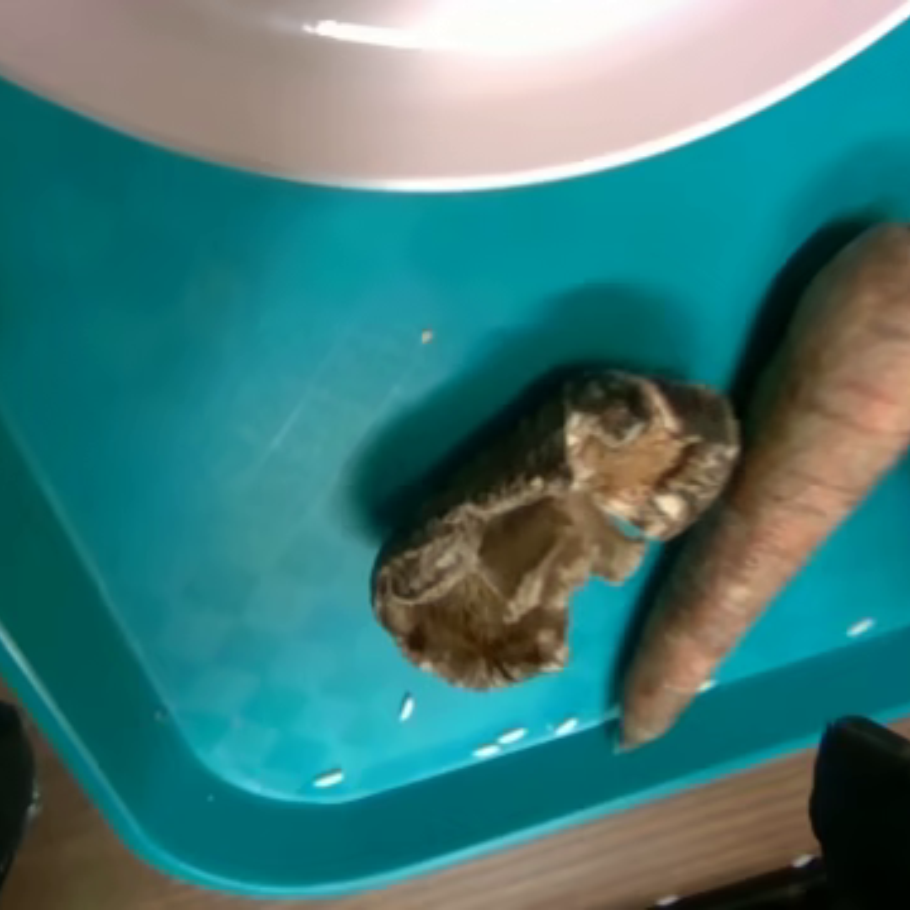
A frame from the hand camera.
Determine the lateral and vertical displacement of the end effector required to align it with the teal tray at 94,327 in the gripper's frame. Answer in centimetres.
It's 4.9 cm left and 3.5 cm up in the gripper's frame.
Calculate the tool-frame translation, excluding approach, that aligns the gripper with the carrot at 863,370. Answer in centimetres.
To center the carrot at 863,370 on the tool axis, the gripper moves 7.0 cm right and 2.8 cm up.
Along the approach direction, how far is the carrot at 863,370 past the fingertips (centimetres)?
Still 5.1 cm.
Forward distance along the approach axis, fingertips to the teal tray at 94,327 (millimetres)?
49 mm ahead.
